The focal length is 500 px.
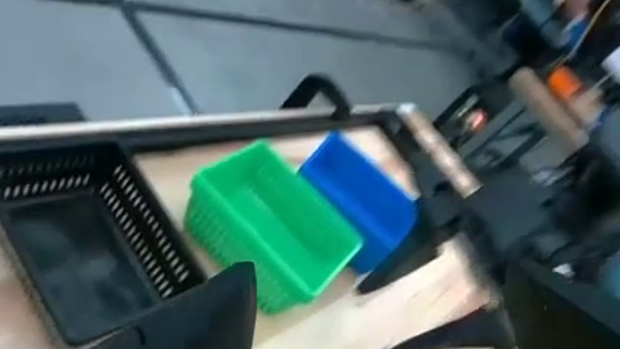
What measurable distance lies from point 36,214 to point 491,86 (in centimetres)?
283.4

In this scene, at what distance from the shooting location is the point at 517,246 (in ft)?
0.894

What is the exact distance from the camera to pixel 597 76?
8.595ft

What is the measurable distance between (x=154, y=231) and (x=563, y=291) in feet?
1.215

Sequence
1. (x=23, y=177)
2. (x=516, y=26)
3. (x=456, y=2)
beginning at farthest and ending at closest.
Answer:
(x=456, y=2) → (x=516, y=26) → (x=23, y=177)

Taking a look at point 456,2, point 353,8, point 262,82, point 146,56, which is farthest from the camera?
point 456,2

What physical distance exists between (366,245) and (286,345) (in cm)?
15.2

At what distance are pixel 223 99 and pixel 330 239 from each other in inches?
67.50

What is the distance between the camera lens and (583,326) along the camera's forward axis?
2.95 inches

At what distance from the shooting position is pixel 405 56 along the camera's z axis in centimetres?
384.2

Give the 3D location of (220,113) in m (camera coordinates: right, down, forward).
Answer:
(-0.362, -0.250, 2.079)

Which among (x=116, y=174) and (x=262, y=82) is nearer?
(x=116, y=174)

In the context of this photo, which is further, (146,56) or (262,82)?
(262,82)

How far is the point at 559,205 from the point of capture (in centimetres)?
30.3

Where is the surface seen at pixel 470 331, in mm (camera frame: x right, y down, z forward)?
(101, 99, 306)

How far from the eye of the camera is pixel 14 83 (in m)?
1.570

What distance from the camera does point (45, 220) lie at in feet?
1.322

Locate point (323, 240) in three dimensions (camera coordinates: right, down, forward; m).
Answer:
(0.016, 0.071, 0.530)

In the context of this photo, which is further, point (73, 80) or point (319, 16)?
point (319, 16)

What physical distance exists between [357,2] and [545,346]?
4.164 m

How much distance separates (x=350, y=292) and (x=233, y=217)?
19.2cm

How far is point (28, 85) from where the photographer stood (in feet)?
5.254

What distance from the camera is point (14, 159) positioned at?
1.229 ft
